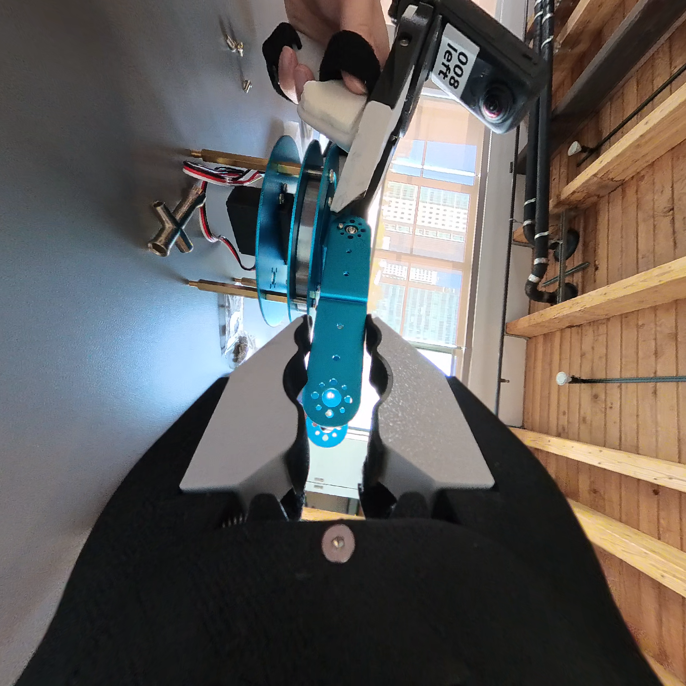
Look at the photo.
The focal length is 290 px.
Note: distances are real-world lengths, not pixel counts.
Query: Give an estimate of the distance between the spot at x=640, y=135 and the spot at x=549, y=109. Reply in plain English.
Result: Going straight from the spot at x=640, y=135 to the spot at x=549, y=109 covers 1.37 meters.
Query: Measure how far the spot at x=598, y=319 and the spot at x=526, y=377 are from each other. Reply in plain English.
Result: distance from the spot at x=598, y=319 to the spot at x=526, y=377 is roughly 1.08 meters
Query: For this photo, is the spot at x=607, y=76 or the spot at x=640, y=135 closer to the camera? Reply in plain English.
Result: Weighing the spot at x=607, y=76 against the spot at x=640, y=135 for camera distance, the nearer is the spot at x=640, y=135.
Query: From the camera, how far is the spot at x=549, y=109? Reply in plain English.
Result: The range from the camera to the spot at x=549, y=109 is 3.10 meters.
